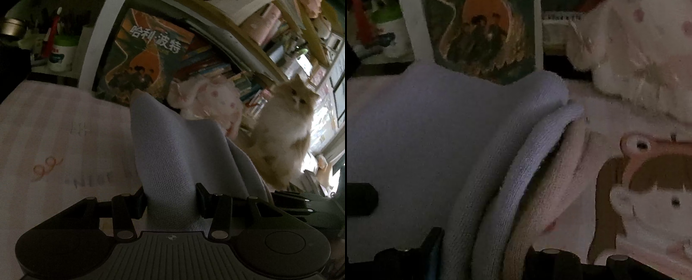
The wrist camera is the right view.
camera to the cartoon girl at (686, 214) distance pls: The distance from the camera to the cartoon girl at (686, 214) is 25.2 cm.
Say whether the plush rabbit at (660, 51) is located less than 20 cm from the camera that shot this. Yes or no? No.
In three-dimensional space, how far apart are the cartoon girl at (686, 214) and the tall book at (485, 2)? A straight line from the cartoon girl at (686, 214) to the tall book at (485, 2) would be 34.2 cm long.
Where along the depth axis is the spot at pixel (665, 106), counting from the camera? The spot at pixel (665, 106) appears at a camera distance of 34.7 cm.
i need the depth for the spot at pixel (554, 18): The camera is separated from the spot at pixel (554, 18) by 43.8 cm.
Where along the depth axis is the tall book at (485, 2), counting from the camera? The depth at the tall book at (485, 2) is 38.3 cm.
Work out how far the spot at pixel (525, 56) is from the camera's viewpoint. The spot at pixel (525, 56) lies at roughly 39.8 cm from the camera.
